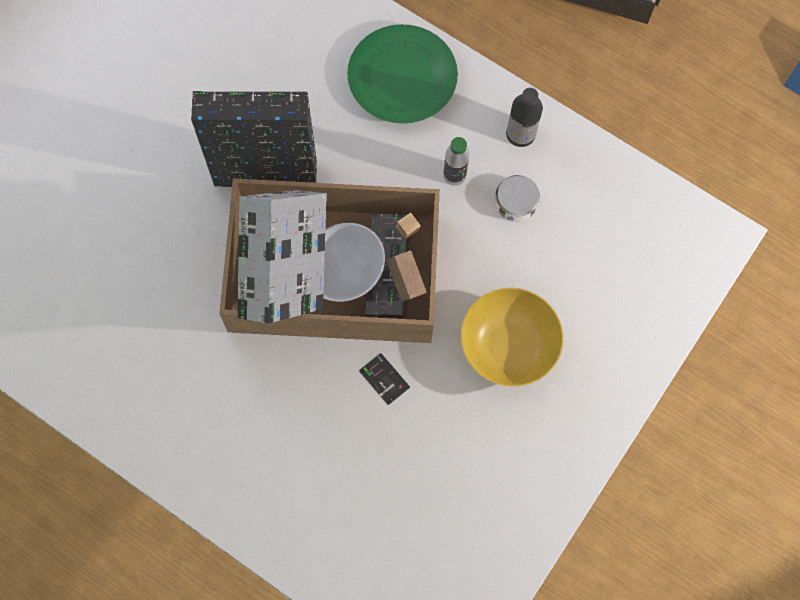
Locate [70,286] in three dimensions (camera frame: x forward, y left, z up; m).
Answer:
(2.276, 0.621, 0.025)

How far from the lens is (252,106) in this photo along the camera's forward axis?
2.07 meters

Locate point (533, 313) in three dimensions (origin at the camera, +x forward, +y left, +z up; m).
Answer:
(2.245, -0.248, -0.025)

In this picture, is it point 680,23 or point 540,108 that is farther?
point 680,23

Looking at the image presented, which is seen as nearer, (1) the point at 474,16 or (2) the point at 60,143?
(2) the point at 60,143

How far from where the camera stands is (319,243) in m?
2.12

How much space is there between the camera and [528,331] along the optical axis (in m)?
2.25

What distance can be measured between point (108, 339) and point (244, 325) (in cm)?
26.4

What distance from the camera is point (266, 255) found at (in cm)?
199.9

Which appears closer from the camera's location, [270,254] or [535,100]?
[270,254]

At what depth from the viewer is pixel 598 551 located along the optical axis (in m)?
3.06

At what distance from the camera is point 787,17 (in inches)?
138.68

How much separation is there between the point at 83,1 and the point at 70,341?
719mm

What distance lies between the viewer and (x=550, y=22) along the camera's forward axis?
3510mm

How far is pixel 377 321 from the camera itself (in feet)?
7.01

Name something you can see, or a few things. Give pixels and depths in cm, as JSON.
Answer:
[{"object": "can", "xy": [517, 198], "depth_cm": 230.2}, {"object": "box", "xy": [406, 276], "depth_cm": 214.3}]

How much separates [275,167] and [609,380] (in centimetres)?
73.5

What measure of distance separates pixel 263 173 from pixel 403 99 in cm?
33.0
